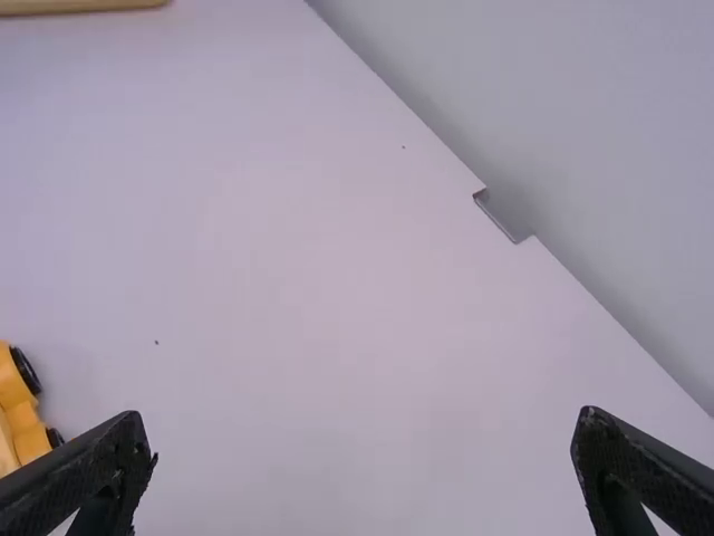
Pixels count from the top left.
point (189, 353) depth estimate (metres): 0.263
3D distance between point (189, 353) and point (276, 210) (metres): 0.132
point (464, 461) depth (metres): 0.279
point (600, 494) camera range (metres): 0.084
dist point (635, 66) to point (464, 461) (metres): 0.317
